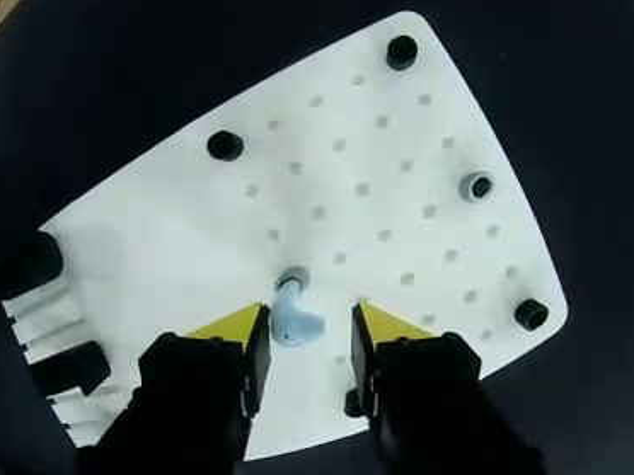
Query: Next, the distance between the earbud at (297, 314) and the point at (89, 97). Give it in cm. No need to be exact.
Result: 16
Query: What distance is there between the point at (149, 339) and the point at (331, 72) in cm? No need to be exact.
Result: 15
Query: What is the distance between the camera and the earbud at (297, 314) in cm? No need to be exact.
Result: 11
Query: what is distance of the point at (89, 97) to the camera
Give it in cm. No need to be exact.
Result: 16
